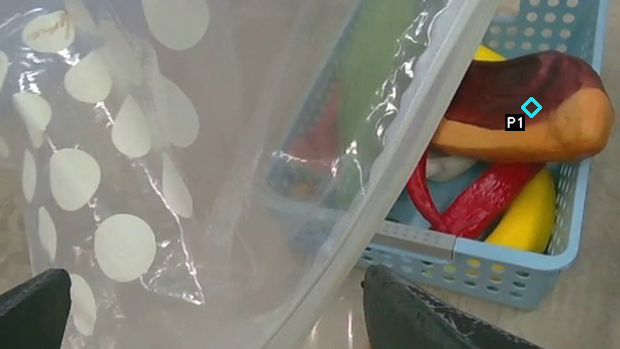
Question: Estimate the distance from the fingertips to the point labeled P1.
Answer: Approx. 300 mm

